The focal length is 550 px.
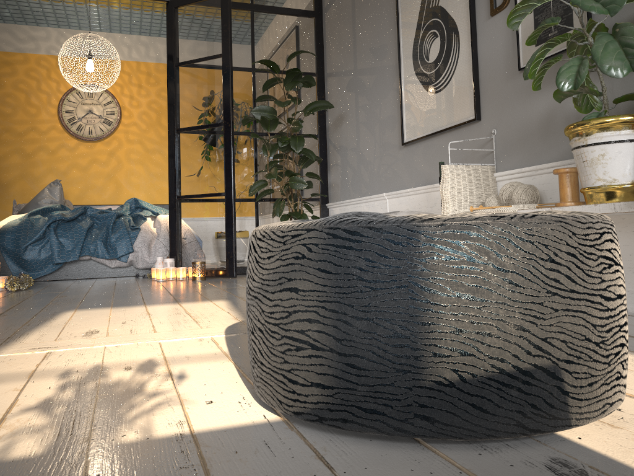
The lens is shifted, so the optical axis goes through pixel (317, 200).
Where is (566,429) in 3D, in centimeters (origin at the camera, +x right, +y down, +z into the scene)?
(37, 34, 80)

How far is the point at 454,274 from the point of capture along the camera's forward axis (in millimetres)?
781

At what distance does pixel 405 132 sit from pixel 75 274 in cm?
307

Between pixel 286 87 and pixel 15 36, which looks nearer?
pixel 286 87

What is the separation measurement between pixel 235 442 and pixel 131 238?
4.17 m

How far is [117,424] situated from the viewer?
3.09 feet

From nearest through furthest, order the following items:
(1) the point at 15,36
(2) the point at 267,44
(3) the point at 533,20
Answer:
(3) the point at 533,20
(2) the point at 267,44
(1) the point at 15,36

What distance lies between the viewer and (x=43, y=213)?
4.90 meters

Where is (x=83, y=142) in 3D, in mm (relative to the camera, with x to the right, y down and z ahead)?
(-2894, -723, 6801)

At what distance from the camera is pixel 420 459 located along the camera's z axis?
76cm

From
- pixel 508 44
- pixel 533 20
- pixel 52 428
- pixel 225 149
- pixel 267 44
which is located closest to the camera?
pixel 52 428

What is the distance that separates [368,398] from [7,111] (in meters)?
7.00

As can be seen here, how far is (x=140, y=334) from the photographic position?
1829 mm

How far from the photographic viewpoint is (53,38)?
22.2 feet

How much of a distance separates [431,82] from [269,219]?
2071 millimetres

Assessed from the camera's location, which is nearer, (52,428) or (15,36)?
(52,428)

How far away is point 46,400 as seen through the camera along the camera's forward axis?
3.61 ft

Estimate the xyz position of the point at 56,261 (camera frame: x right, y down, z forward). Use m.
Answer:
(-2.14, 0.50, 4.49)

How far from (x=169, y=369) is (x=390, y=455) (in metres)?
0.73

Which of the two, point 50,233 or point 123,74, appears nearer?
point 50,233

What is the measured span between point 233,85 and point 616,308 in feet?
13.9

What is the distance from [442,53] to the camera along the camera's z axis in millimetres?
3156

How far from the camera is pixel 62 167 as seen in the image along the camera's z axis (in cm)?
670
